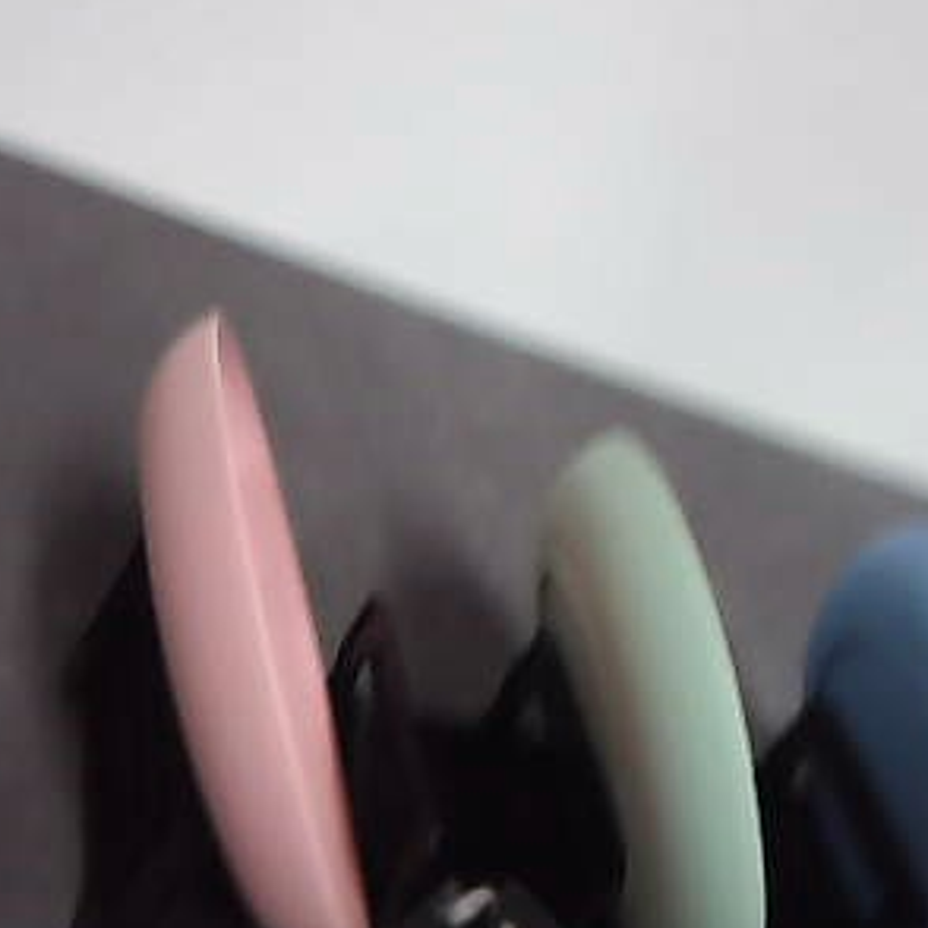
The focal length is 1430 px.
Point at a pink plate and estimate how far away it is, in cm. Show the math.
Position in the image: (235, 607)
Endpoints: (167, 668), (316, 638)
Size in the image = √((316 − 167)² + (668 − 638)²) = 152 px
True size ≈ 3.9 cm
Distance = focal length × true size ÷ size in the image = 1430 × 3.9 ÷ 152 = 36.7 cm
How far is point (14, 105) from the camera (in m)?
0.697
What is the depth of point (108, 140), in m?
0.719
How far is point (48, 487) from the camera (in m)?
0.554
